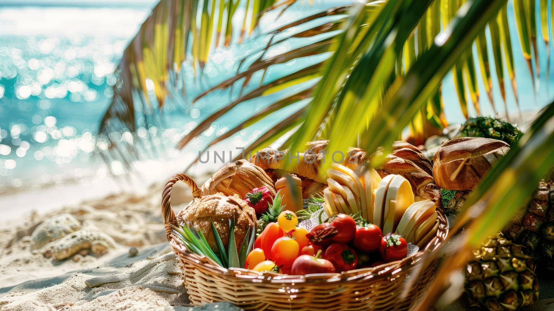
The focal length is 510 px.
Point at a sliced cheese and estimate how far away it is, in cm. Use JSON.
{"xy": [396, 202], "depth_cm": 77.9}
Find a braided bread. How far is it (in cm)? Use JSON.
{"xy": [411, 170], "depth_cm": 90.6}
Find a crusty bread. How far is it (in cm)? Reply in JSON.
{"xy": [307, 160], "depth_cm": 96.4}
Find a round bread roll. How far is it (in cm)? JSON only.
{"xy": [466, 161], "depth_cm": 83.5}
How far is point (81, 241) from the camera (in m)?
1.24
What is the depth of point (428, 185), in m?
0.89
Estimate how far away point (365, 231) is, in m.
0.72
